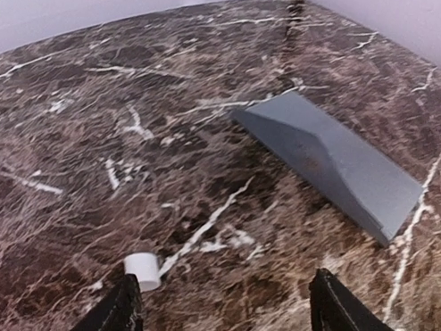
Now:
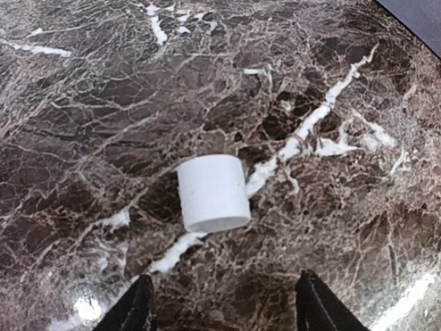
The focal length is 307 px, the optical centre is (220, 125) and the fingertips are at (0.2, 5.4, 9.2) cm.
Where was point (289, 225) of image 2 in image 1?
[183, 288]
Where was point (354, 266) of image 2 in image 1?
[221, 309]
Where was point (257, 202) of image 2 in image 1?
[166, 276]
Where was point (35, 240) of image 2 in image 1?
[50, 297]
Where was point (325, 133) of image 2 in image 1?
[207, 239]
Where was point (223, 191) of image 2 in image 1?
[145, 269]
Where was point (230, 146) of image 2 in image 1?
[153, 248]
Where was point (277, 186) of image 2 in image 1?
[177, 268]
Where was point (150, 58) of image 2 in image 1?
[109, 198]
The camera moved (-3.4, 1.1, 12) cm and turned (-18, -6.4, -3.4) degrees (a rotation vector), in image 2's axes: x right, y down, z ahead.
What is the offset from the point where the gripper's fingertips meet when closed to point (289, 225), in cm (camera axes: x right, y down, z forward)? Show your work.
In image 1: (183, 288)
Lens distortion: too large to triangulate
Estimated depth ≈ 11.4 cm
Right of the camera ≈ 2.7 cm
Down from the camera ≈ 3.9 cm
From the fingertips = (right, down, depth) - fingertips = (2.7, 3.9, 11.4) - (0.2, 5.4, 9.2) = (2.5, -1.5, 2.2) cm
Would the fingertips close on that exact spot? no
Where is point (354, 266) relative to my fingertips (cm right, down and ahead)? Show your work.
In image 1: (221, 309)
Lens distortion: too large to triangulate
Estimated depth ≈ 10.4 cm
Right of the camera ≈ 5.3 cm
Down from the camera ≈ 5.5 cm
From the fingertips = (right, down, depth) - fingertips = (5.3, 5.5, 10.4) - (0.2, 5.4, 9.2) = (5.1, 0.1, 1.2) cm
Would the fingertips close on that exact spot? no
